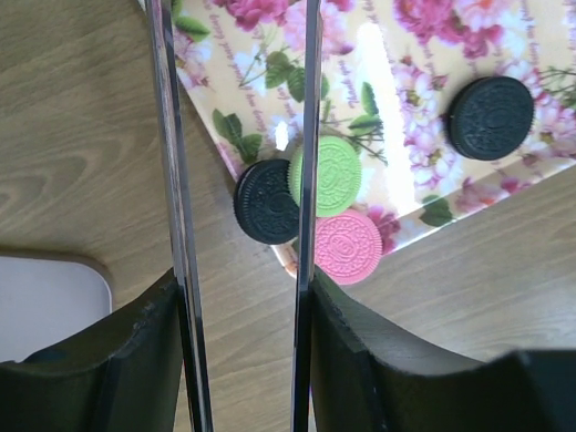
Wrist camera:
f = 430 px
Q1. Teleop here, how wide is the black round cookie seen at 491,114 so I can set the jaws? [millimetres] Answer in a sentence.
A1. From the image, the width of the black round cookie seen at 491,114 is estimated at 48 mm.

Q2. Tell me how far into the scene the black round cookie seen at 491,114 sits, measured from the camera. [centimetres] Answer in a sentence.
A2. Along the camera's viewing axis, the black round cookie seen at 491,114 is 23.2 cm out.

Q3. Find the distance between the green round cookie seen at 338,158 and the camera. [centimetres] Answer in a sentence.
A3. The estimated depth of the green round cookie seen at 338,158 from the camera is 23.5 cm.

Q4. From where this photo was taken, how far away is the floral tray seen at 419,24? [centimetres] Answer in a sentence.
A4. The camera is separated from the floral tray seen at 419,24 by 22.5 cm.

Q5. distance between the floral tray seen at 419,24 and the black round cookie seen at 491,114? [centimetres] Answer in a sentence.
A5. The floral tray seen at 419,24 and the black round cookie seen at 491,114 sit about 6.2 cm from each other.

